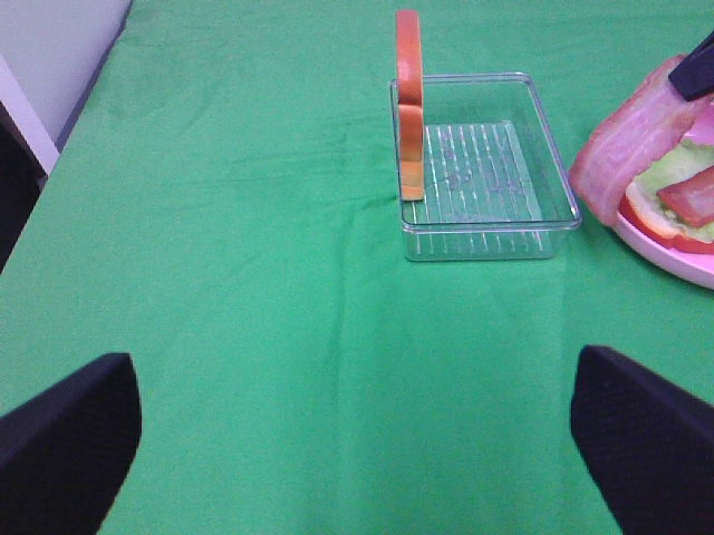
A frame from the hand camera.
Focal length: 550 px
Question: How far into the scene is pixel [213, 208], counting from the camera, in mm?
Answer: 494 mm.

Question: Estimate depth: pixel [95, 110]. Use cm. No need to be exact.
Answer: 59 cm.

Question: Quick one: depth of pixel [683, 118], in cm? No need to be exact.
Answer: 37 cm.

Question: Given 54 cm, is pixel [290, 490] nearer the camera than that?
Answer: Yep.

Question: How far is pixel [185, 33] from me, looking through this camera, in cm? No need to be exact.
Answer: 68 cm.

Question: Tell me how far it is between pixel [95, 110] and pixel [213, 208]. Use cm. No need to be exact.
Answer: 21 cm.

